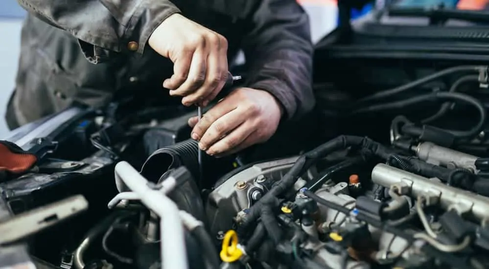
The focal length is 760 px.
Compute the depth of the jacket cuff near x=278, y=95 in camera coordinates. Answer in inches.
Roughly 51.5 in
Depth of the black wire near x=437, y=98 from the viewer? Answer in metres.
Roughly 1.400 m
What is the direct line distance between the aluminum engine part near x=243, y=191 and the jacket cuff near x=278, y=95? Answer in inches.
Roughly 8.9 in
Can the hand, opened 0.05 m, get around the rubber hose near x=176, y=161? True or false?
False
